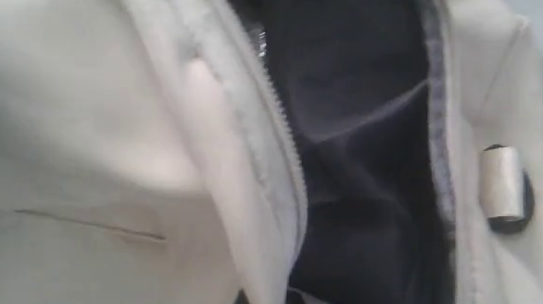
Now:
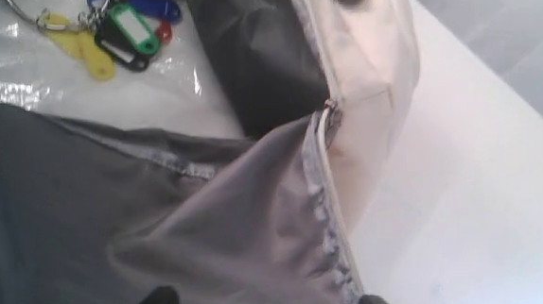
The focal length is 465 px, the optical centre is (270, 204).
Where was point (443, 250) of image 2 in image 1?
out of view
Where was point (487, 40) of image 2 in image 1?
out of view
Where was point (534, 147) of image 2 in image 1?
out of view
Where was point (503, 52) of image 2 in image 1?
out of view
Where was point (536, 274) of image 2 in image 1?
out of view
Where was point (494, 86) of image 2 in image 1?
out of view
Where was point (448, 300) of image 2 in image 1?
out of view
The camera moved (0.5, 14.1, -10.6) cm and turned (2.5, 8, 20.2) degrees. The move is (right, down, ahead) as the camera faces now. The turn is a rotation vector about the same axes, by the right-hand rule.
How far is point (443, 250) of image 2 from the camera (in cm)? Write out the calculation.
Same point in image 1: out of view, so can't triangulate
Estimated depth ≈ 50.4 cm
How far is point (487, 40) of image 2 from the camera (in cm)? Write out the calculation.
Same point in image 1: out of view, so can't triangulate
Estimated depth ≈ 66.4 cm
